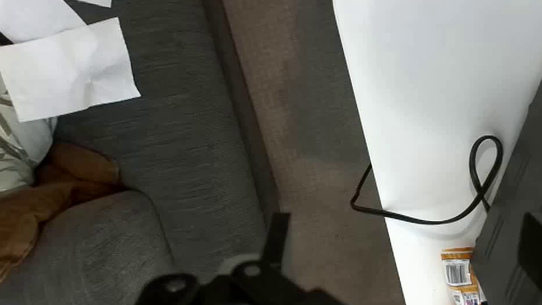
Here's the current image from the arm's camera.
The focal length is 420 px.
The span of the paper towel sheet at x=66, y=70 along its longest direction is 10 inches.
